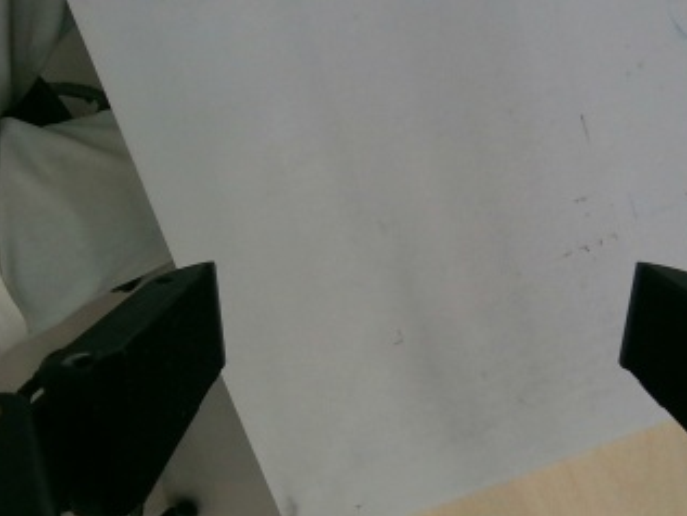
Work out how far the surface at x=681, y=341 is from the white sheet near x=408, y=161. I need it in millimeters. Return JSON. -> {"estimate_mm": 190}
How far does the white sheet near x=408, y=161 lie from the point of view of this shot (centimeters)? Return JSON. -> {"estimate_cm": 25.5}
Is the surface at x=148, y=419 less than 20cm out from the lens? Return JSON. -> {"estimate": true}
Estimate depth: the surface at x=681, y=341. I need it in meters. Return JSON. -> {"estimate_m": 0.079}
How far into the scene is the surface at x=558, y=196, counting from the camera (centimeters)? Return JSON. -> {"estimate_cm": 25.4}
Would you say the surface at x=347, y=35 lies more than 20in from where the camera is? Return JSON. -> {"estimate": false}
